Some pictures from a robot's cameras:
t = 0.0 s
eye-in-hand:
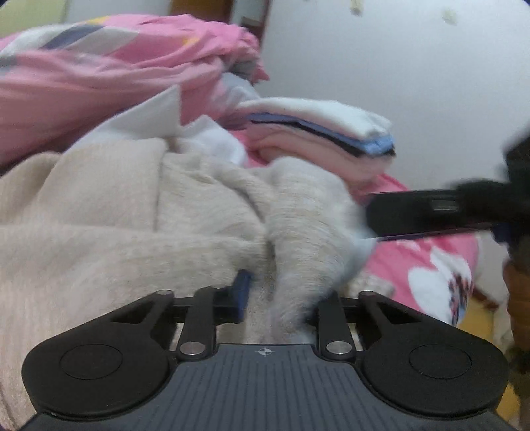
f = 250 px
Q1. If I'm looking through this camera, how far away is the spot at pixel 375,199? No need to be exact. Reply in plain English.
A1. 13cm, roughly.

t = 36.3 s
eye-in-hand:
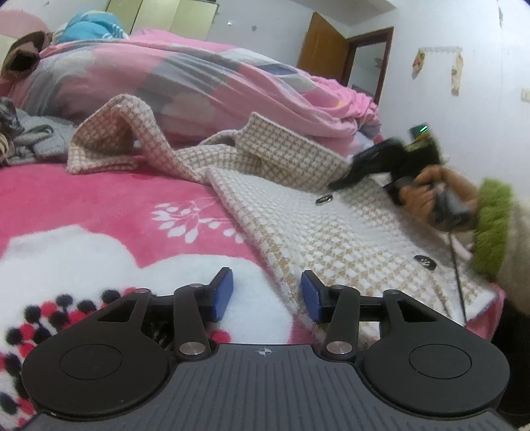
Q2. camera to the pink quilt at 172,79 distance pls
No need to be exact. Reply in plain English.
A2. 41cm, roughly.

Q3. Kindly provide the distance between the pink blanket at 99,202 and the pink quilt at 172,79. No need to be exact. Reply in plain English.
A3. About 35cm.

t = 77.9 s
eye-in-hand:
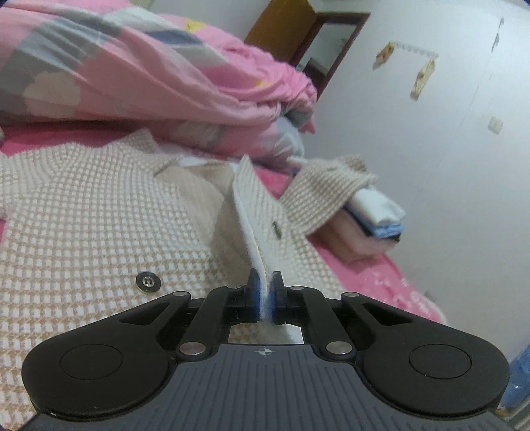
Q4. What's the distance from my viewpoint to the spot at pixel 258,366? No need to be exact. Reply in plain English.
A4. Looks like 5cm.

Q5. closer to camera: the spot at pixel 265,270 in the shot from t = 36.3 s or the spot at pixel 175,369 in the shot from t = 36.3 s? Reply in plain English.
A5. The spot at pixel 175,369 in the shot from t = 36.3 s, by the look of it.

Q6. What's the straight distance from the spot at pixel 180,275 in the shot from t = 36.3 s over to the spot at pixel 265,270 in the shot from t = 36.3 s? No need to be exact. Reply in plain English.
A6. Looks like 6cm.

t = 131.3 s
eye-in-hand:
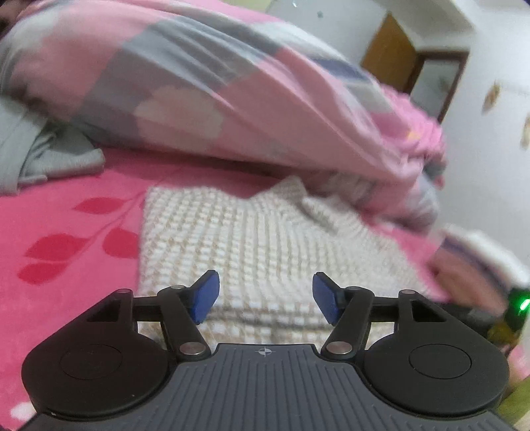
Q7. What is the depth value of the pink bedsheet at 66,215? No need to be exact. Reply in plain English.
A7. Looks like 18cm.

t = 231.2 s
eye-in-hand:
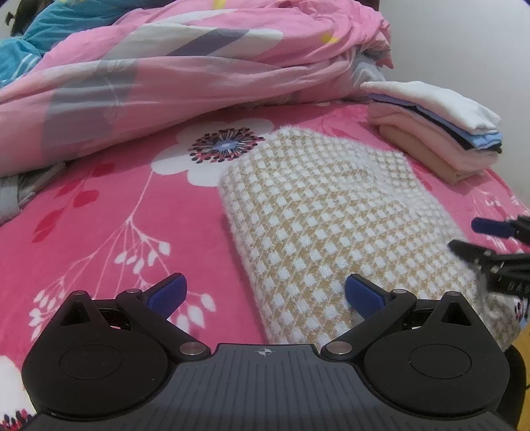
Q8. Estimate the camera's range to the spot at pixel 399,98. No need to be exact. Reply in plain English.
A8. About 39cm from the camera.

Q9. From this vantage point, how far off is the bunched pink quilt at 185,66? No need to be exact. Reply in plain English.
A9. The depth is 30cm.

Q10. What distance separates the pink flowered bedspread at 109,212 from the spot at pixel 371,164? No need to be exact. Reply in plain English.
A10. My estimate is 33cm.

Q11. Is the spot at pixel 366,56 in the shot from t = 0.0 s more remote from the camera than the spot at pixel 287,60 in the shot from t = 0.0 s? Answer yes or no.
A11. no

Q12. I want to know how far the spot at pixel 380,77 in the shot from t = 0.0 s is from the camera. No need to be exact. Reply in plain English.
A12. 106cm from the camera.

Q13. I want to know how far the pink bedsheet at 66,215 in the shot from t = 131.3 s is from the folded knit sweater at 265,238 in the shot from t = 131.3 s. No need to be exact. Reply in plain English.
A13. Close to 21cm.

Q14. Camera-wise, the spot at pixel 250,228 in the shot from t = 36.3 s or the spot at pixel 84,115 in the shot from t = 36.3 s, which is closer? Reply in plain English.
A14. That's the spot at pixel 250,228 in the shot from t = 36.3 s.

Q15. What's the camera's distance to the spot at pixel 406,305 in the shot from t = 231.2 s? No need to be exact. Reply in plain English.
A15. It's roughly 8cm from the lens.

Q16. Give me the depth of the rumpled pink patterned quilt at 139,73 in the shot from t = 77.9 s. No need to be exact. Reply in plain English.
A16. It's roughly 33cm from the lens.

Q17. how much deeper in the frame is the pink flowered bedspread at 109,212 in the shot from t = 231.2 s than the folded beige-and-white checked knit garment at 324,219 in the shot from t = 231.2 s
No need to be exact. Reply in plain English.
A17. My estimate is 10cm.

